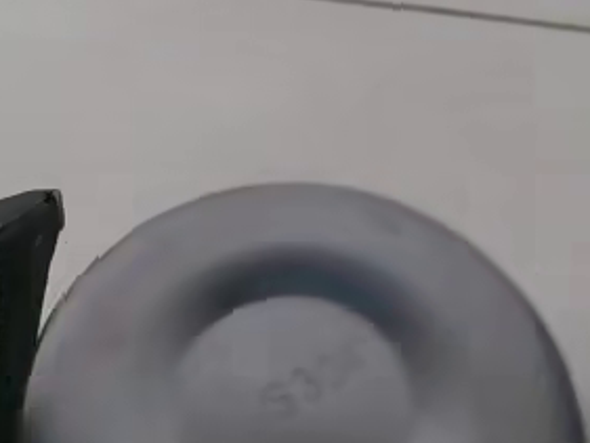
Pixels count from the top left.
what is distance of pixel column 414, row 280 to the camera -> 89 mm
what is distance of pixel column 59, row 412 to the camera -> 82 mm
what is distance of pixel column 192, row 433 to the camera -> 81 mm
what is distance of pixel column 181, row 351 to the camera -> 85 mm
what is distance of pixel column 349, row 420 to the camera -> 81 mm
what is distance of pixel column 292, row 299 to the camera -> 88 mm
